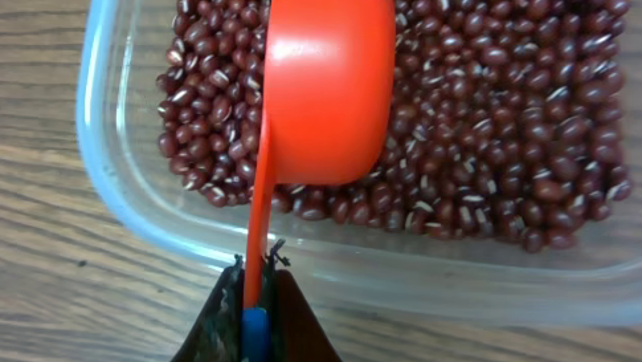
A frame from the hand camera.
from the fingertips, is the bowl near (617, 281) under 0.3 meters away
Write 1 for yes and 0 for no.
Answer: 1
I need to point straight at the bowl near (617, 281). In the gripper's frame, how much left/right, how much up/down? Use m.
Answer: right 0.117 meters, down 0.034 meters
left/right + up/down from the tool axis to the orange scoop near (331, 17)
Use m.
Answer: right 0.014 meters, up 0.054 meters
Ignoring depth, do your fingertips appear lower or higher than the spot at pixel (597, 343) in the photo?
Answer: higher
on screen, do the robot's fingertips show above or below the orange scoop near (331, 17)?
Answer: below
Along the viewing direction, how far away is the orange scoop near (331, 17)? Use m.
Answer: 0.098 meters
